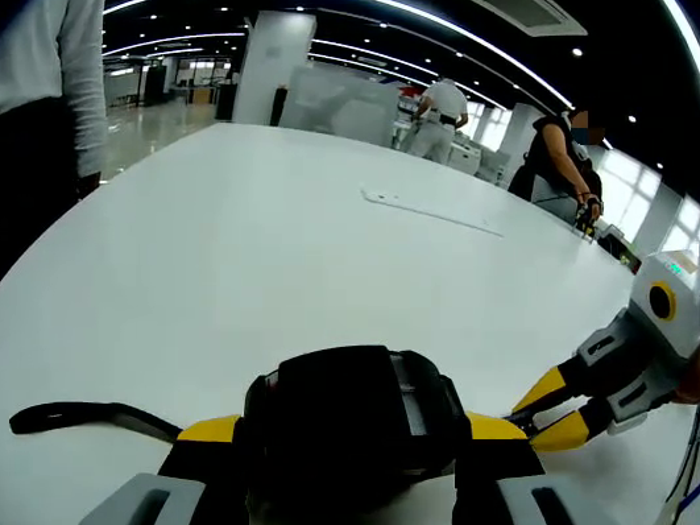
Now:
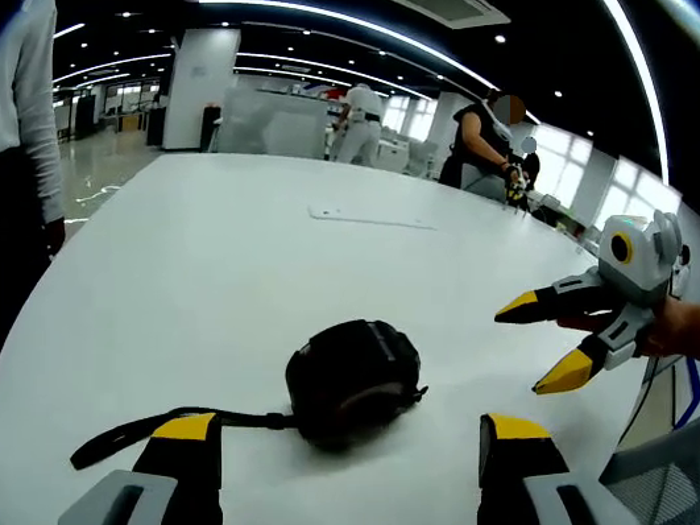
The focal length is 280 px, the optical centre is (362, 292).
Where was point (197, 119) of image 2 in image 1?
[268, 99]
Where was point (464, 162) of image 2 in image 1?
[536, 174]
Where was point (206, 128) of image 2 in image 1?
[276, 109]
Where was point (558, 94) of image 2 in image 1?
[632, 119]
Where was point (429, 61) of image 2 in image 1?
[505, 68]
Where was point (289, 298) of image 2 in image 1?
[309, 288]
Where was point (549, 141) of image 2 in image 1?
[619, 168]
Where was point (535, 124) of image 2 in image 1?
[607, 149]
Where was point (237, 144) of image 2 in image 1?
[303, 126]
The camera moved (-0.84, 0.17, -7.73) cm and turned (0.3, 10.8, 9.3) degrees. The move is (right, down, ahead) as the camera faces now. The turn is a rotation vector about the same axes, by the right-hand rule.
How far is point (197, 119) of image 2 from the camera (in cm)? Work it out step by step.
Same point in image 1: (268, 99)
Lens distortion: too large to triangulate
Estimated depth ≈ 321.9 cm
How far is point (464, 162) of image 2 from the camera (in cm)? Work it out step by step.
Same point in image 1: (536, 174)
Lens distortion: too large to triangulate
Estimated depth ≈ 137.2 cm
